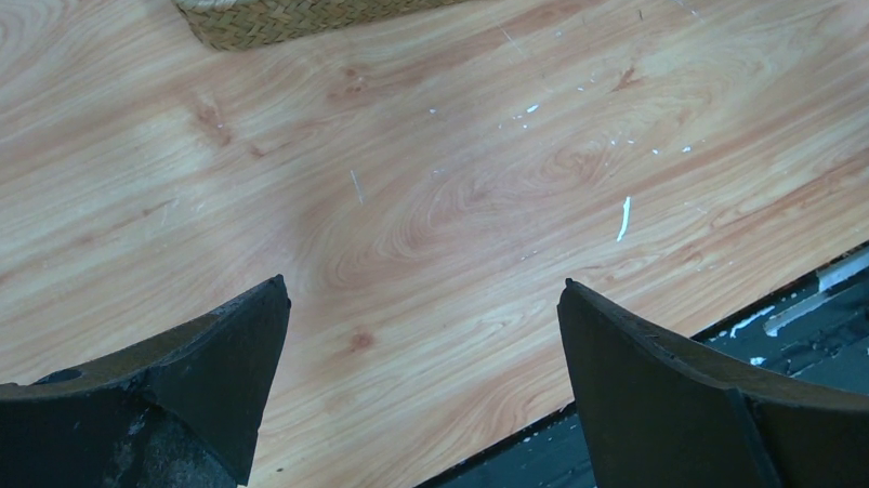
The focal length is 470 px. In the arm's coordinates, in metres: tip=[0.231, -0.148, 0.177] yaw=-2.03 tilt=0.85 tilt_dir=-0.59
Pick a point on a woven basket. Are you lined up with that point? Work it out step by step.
Woven basket: at (268, 5)
Spot straight below the gripper: (387, 245)
Gap right in the image ≈ -0.067 m
Gap up in the image ≈ 0.128 m
Image right, in the arm's axes = (cos(yaw), sin(yaw)) = (cos(-2.03), sin(-2.03)) = (-0.443, -0.896)
Image up, in the arm's axes = (-sin(yaw), cos(yaw)) = (0.896, -0.443)
Move = gap right × image right + gap up × image up = -0.067 × (-0.443, -0.896) + 0.128 × (0.896, -0.443) = (0.144, 0.003) m
Goal = tip + move = (0.231, -0.148) + (0.144, 0.003) = (0.375, -0.145) m
Distance to move = √(0.144² + 0.003²) = 0.144 m
Lined up (within 0.02 m)? 0.144 ≥ 0.02, so no
